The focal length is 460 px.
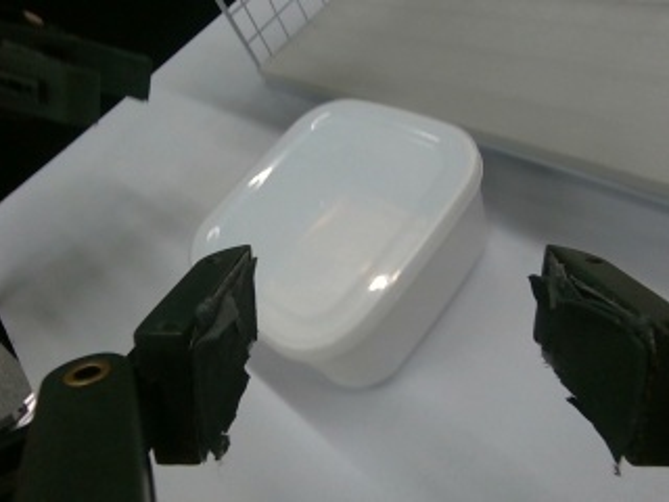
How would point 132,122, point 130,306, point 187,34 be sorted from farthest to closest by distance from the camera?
point 187,34
point 132,122
point 130,306

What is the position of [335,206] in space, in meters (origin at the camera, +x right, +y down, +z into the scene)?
(0.001, -0.020, 0.204)

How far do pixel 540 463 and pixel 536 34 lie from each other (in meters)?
0.254

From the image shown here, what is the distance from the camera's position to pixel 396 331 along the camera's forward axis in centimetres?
20.7

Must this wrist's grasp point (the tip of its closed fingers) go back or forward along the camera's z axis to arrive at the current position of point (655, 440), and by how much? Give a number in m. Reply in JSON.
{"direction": "back", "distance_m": 0.049}

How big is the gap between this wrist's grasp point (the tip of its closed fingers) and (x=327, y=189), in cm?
10.8

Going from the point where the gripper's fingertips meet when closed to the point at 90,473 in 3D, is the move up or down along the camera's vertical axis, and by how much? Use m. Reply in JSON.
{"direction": "down", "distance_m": 0.018}

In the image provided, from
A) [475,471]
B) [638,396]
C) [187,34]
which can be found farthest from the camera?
[187,34]

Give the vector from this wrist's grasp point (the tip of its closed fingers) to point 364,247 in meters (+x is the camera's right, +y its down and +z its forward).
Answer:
(-0.002, -0.008, 0.073)

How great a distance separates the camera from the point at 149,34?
578 mm

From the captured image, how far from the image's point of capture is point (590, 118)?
0.768 feet

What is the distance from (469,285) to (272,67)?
269 millimetres

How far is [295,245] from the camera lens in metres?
0.200

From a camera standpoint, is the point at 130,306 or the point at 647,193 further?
the point at 130,306

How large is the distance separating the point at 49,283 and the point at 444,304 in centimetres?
31.5

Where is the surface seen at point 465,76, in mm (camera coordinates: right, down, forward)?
(85, -113, 290)

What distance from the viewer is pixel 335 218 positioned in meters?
0.200

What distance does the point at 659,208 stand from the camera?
0.208 meters

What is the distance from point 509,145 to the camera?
25.2 centimetres

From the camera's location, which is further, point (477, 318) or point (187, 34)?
point (187, 34)

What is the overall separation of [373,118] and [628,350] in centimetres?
18.4

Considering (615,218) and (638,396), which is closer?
(638,396)

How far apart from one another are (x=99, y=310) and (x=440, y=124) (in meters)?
0.265

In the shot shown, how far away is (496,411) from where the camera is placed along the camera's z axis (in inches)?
7.54

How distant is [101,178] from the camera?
0.427m

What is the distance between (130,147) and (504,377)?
39.3 centimetres

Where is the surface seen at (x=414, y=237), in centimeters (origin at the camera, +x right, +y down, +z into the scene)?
(3.2, -0.5, 17.8)
